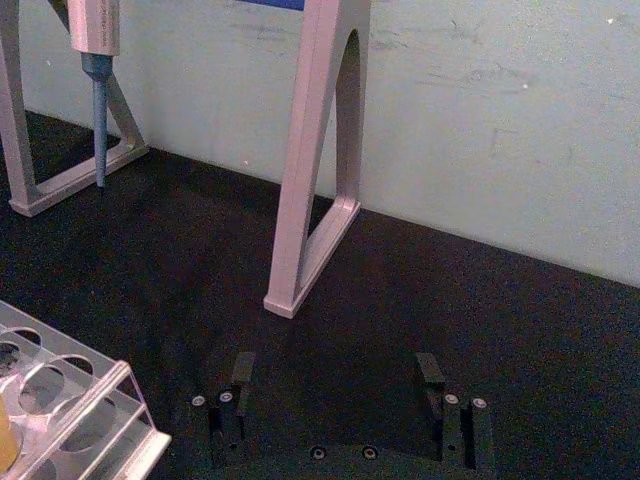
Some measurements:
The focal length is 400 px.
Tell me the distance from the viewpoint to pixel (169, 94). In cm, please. Maybe 45.7 cm.
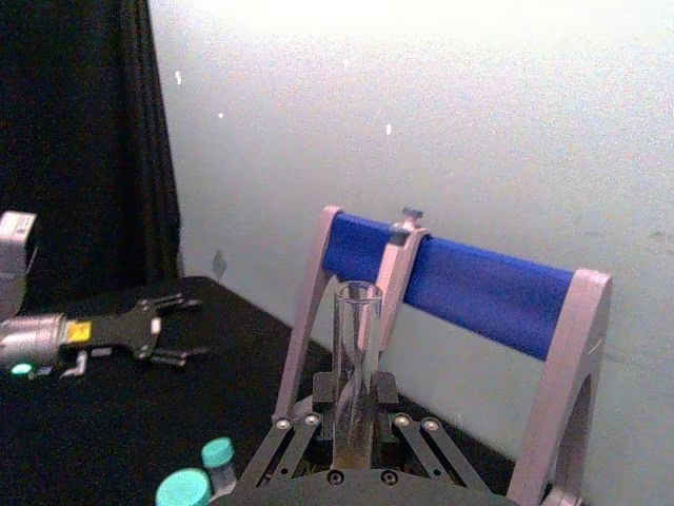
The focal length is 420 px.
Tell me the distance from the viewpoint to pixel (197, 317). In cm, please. Maybe 80.1 cm.
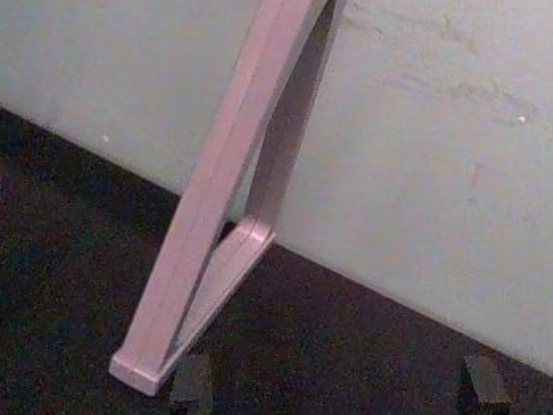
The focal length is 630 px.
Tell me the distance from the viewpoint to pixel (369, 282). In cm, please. Maybe 45.1 cm.
